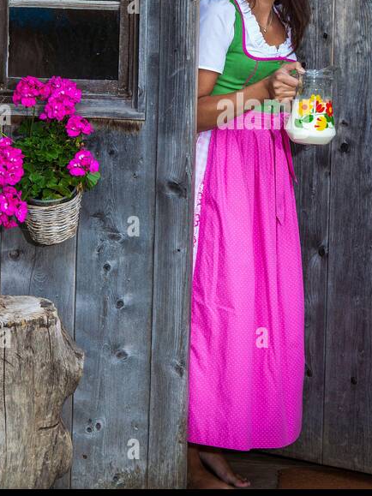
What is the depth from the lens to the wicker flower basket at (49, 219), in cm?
339.1
